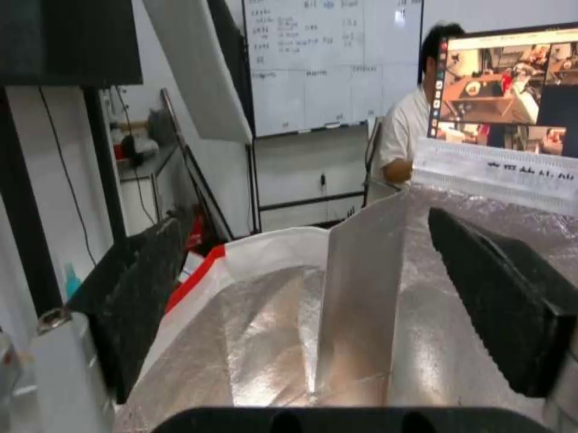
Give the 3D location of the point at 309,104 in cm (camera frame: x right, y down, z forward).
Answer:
(16.2, -73.7, 263.7)

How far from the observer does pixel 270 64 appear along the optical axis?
8.143ft

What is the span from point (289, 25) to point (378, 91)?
95.4 cm

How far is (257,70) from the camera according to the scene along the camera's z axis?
8.106 feet

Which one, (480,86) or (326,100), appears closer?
(480,86)

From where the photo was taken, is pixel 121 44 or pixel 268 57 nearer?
pixel 121 44

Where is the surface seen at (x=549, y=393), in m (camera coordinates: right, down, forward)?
(0.066, 0.034, 0.075)

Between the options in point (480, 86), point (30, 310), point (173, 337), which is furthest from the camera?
point (480, 86)

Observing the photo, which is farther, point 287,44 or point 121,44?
point 287,44

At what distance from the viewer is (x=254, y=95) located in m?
2.529

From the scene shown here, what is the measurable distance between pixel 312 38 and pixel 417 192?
2495 millimetres

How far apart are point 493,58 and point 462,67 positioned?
0.094 m

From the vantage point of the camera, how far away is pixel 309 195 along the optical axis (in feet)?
9.946

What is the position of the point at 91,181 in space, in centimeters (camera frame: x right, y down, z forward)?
(-76.4, -9.3, 111.6)

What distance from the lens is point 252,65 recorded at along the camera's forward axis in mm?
2456

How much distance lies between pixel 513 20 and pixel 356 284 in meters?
3.613

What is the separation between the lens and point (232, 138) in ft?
5.394

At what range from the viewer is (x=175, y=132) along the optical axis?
2.514 metres

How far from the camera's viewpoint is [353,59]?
2.630 meters

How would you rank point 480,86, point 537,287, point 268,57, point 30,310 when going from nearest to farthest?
point 537,287 < point 30,310 < point 480,86 < point 268,57

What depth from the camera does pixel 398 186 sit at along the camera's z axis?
5.542ft

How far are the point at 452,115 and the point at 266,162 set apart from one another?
1.945 metres

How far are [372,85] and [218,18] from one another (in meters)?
1.707
